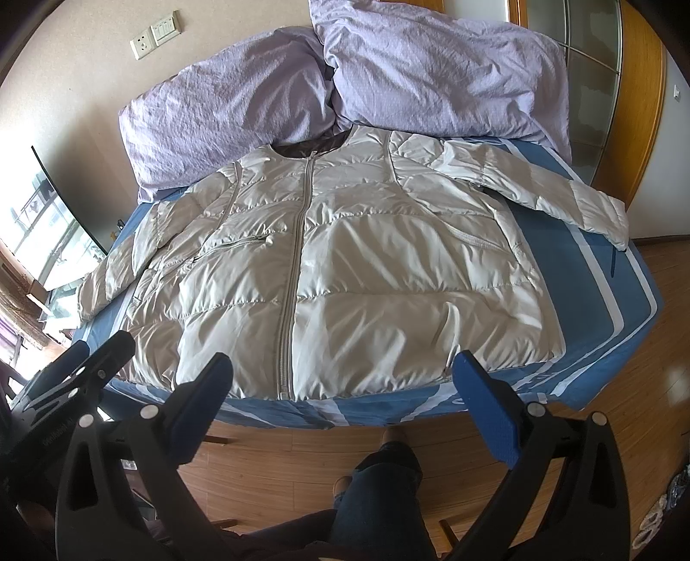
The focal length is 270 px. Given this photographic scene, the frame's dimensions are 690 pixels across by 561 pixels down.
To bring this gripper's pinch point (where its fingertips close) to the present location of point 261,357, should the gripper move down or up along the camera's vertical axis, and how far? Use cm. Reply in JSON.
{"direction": "down", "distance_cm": 3.4}

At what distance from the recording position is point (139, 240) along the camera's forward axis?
1.377 feet

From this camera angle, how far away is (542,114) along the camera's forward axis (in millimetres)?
418

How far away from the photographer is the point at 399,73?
411 millimetres

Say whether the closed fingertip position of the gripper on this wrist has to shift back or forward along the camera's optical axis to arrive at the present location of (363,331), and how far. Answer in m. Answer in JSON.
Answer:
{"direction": "forward", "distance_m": 0.095}

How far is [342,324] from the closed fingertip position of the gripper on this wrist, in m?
0.101

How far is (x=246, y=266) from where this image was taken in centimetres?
28.7

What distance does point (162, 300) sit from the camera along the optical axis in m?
0.309

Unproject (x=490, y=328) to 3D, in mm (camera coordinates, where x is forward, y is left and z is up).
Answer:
(214, -134, -44)

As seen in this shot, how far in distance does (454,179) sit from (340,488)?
936mm

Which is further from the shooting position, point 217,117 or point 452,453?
point 452,453

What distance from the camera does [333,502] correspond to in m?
0.699

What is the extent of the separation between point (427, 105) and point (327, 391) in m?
0.555

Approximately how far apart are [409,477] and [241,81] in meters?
0.936

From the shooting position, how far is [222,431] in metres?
0.919

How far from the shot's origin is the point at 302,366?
21.6 centimetres

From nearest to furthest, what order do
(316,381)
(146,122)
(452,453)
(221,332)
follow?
1. (316,381)
2. (221,332)
3. (146,122)
4. (452,453)

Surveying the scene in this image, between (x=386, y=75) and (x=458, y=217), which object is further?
(x=386, y=75)

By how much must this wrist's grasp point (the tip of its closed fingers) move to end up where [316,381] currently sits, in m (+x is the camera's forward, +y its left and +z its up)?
(0.079, 0.025, -0.048)

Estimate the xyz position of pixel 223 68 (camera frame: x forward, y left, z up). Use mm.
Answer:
(408, 277, 481)

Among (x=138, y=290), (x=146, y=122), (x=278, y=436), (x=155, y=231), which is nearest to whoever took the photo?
(x=138, y=290)

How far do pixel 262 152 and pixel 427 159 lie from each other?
13.79 inches

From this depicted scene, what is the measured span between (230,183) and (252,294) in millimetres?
344

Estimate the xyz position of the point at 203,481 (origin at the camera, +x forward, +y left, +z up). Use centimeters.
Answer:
(77.0, 61.6, -87.2)

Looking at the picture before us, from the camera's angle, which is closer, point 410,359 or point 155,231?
point 410,359

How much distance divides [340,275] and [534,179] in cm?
39.2

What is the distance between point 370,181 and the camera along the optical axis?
400mm
